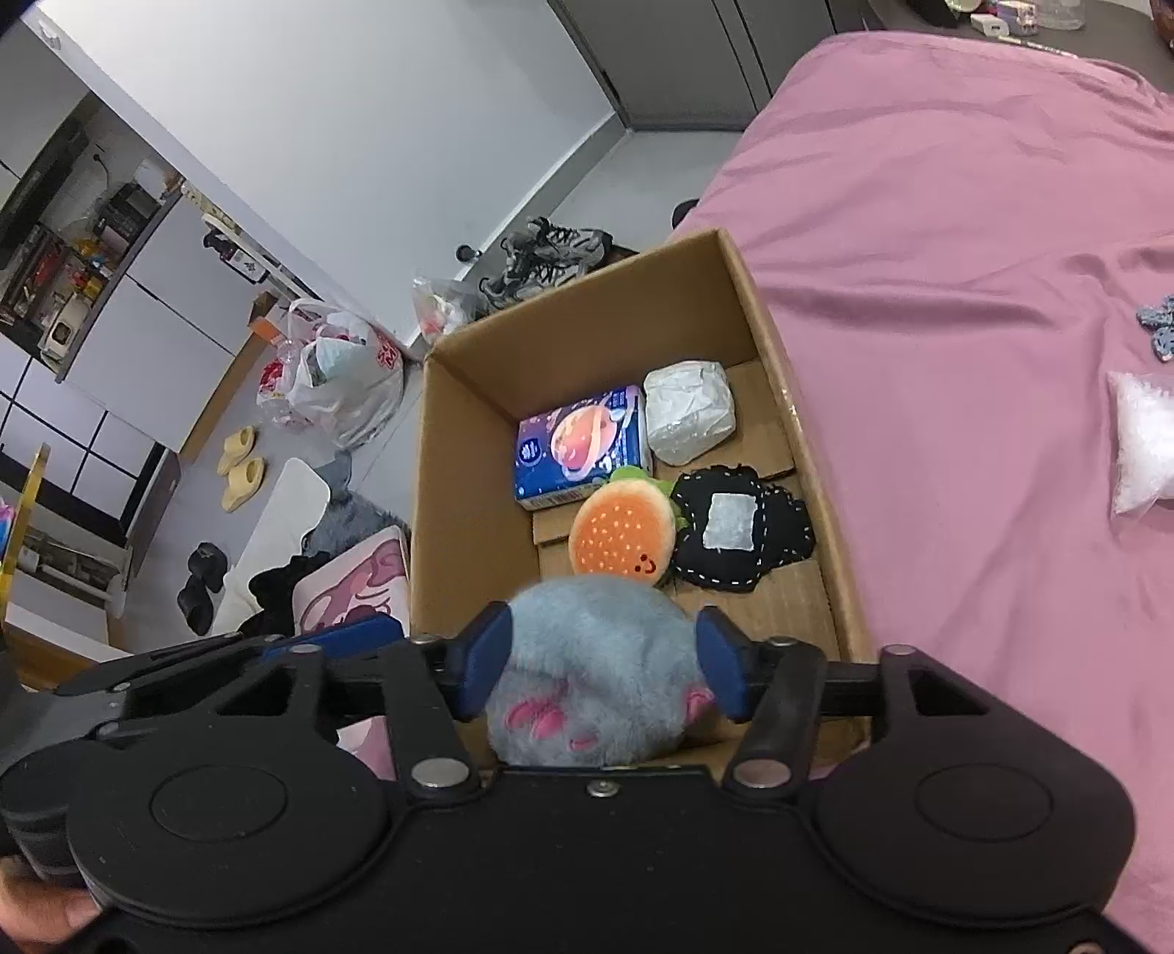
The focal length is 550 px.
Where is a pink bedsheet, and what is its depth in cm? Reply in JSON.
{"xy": [952, 220], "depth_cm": 25.7}
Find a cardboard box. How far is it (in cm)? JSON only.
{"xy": [682, 299], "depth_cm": 24.3}
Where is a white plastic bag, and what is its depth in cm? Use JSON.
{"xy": [690, 402], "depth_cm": 25.4}
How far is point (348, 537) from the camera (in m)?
1.093
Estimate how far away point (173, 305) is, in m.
1.581
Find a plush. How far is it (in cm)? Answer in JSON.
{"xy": [601, 680], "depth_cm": 18.1}
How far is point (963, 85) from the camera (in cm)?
28.3
